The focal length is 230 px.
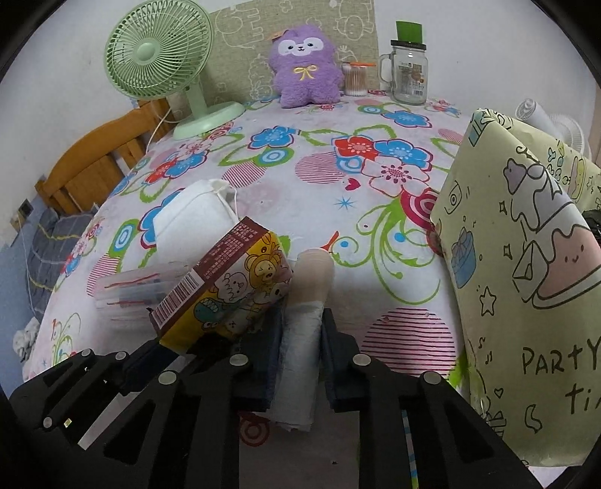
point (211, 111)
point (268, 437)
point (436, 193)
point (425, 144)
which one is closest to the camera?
point (268, 437)

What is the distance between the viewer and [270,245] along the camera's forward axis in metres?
0.109

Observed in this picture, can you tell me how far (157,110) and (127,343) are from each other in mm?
602

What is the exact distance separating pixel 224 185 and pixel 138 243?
4.48 inches

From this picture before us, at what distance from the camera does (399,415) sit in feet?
0.165

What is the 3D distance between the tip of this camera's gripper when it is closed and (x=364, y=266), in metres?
0.055

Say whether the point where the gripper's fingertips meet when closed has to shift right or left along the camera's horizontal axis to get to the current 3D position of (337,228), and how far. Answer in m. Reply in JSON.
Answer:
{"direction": "right", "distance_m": 0.028}

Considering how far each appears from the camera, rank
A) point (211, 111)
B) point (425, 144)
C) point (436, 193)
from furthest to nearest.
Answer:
point (211, 111), point (425, 144), point (436, 193)

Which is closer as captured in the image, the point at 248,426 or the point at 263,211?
the point at 248,426

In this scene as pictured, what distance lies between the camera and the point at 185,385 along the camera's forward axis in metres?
0.065

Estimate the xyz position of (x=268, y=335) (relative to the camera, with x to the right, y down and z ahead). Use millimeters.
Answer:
(-13, 33, 95)

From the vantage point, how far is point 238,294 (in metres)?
0.108

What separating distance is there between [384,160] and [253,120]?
271 mm

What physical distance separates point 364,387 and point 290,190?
178 millimetres

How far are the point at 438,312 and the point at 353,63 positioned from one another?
48.8 cm

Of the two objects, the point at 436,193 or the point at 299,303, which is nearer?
the point at 299,303

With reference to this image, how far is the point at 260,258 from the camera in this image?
0.108 m

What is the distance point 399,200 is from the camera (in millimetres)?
181

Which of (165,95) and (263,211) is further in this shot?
(165,95)

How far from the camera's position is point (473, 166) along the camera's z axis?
8.4cm

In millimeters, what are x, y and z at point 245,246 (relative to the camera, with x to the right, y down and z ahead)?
(-25, -5, 104)

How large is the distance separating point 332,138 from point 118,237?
11.67 inches

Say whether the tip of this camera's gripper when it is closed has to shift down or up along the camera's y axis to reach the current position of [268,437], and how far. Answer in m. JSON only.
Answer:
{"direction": "down", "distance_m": 0.055}

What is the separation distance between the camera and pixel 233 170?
252 mm

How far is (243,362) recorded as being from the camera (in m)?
0.077

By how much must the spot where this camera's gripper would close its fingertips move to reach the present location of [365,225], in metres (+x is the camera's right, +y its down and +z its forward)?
(0.049, -0.061, 0.039)

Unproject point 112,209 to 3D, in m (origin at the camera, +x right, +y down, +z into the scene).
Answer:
(-0.292, -0.076, 0.269)
